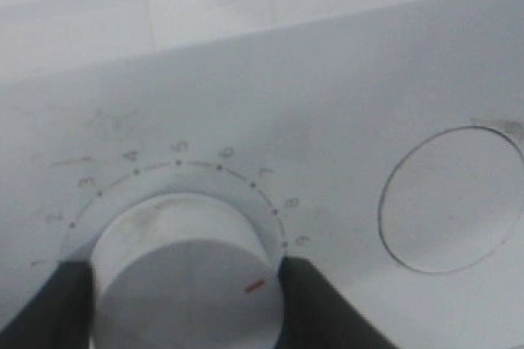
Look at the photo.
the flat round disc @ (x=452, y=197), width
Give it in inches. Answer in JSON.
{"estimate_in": 1.5}

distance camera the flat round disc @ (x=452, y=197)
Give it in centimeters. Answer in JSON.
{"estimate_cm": 14.1}

